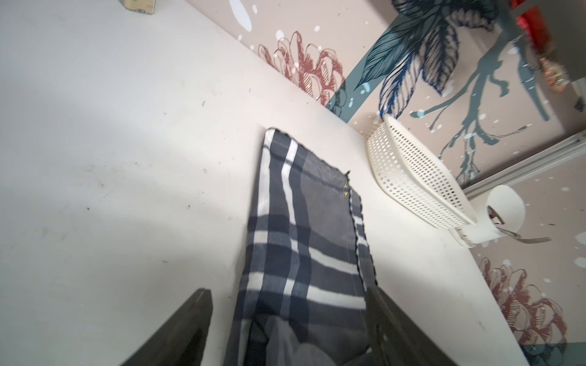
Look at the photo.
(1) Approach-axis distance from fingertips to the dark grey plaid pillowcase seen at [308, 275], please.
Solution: Approx. 9.9cm.
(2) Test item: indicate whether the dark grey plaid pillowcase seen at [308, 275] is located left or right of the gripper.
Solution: Right.
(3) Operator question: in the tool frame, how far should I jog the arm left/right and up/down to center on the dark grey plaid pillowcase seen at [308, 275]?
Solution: 2.0cm right and 10.8cm down.
